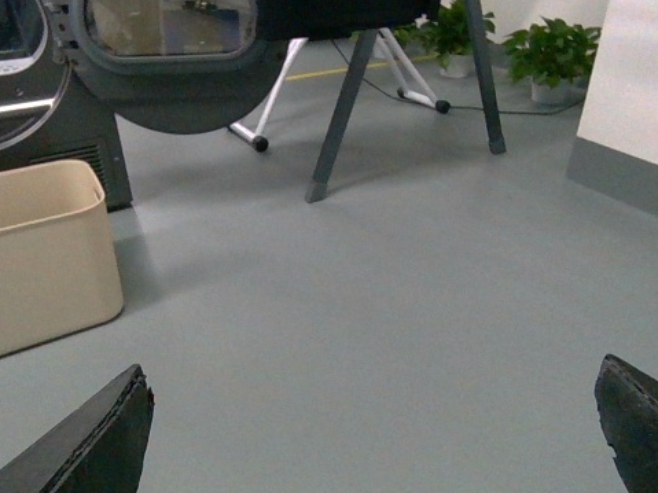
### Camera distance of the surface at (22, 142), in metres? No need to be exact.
It's roughly 1.11m from the lens.

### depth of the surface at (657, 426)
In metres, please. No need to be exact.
Estimated at 0.08m.

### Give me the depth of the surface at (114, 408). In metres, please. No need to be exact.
Somewhere near 0.09m.

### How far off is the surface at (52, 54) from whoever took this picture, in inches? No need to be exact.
I'd say 43in.

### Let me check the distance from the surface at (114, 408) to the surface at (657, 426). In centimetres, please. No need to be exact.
Straight line: 8cm.

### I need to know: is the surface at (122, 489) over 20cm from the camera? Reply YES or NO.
NO

